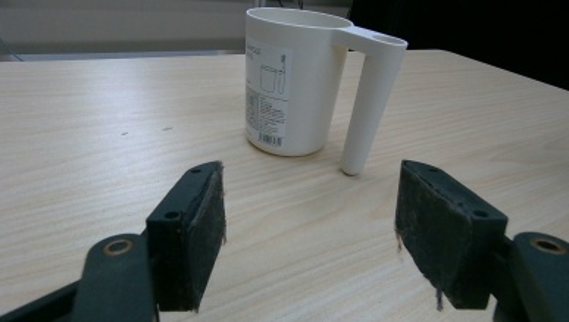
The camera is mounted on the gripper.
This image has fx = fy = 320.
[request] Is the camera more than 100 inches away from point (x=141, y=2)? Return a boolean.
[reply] False
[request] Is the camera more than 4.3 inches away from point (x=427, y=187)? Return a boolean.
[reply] False
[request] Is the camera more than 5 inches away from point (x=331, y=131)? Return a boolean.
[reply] True
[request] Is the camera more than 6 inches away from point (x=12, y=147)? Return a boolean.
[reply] True
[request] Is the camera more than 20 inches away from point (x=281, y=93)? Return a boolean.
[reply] False
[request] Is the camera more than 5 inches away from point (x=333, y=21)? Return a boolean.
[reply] True
